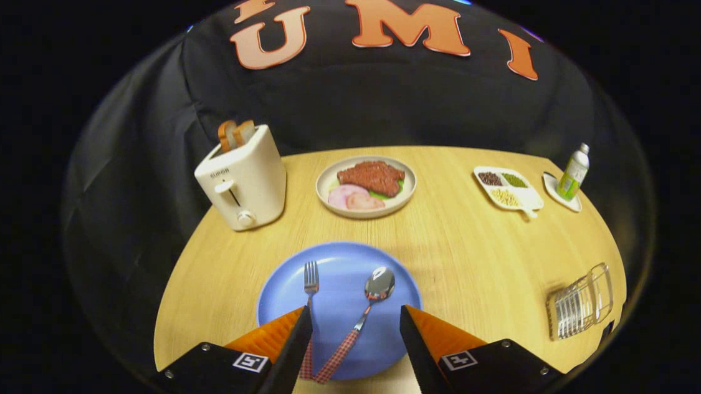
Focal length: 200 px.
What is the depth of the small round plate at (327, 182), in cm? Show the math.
Actual span ≈ 20.2 cm
Edges: (316, 187), (415, 187)
Span in the image = 415 - 316 = 99 px
Depth = focal length * actual span / span in the image = 200 * 20.2 / 99 = 40.8 cm
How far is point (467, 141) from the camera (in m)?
0.557
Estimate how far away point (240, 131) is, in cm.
28.5
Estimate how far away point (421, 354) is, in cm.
8.5
